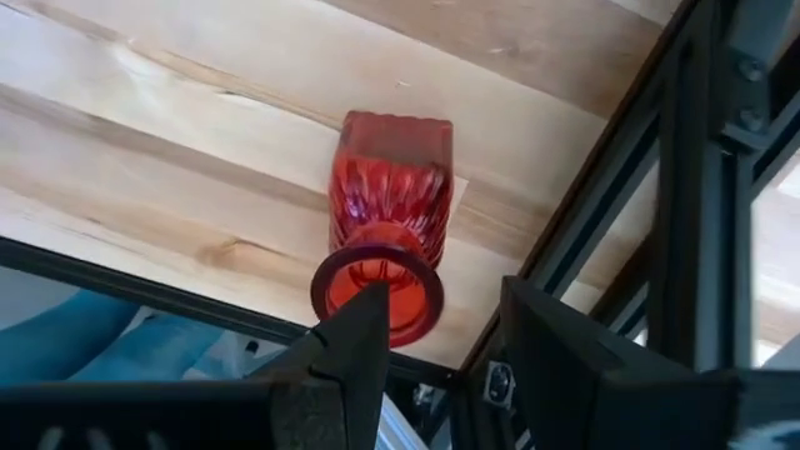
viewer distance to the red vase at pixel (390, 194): 5 in
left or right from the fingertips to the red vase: Left
